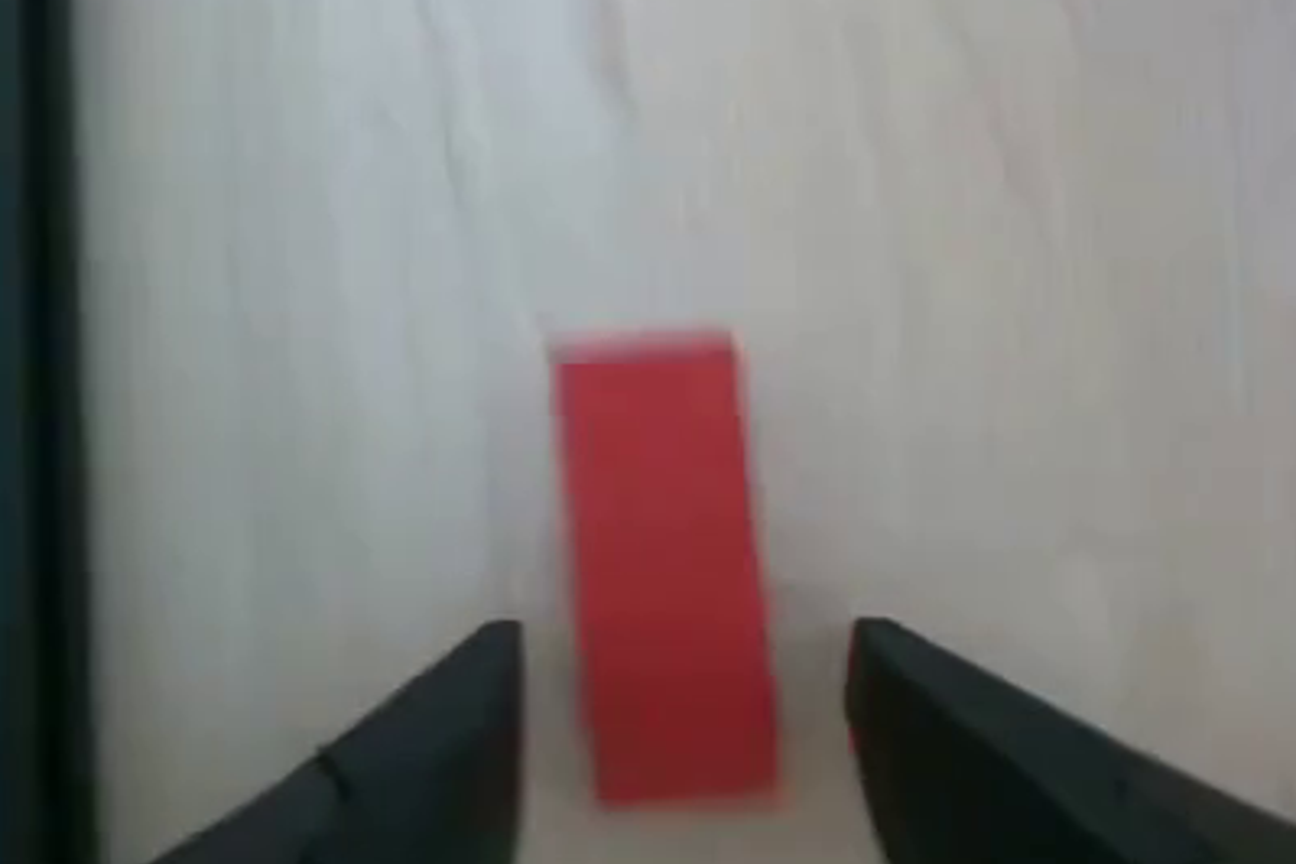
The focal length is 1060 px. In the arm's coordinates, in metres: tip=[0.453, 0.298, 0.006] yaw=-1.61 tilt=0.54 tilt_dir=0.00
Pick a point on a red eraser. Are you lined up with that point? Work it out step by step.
Red eraser: pixel (670, 566)
Spot straight below the gripper: (693, 673)
Offset right in the picture ≈ -0.002 m
Offset up in the picture ≈ 0.011 m
Picture right, in the arm's axes = (cos(yaw), sin(yaw)) = (cos(-1.61), sin(-1.61)) = (-0.039, -0.999)
Picture up, in the arm's axes = (-sin(yaw), cos(yaw)) = (0.999, -0.039)
Move = offset right × picture right + offset up × picture up = -0.002 × (-0.039, -0.999) + 0.011 × (0.999, -0.039) = (0.011, 0.002) m
New position = tip + move = (0.453, 0.298) + (0.011, 0.002) = (0.464, 0.300) m
Length of the move = √(0.011² + 0.002²) = 0.011 m
Lined up (within 0.02 m)? 0.011 < 0.02, so yes
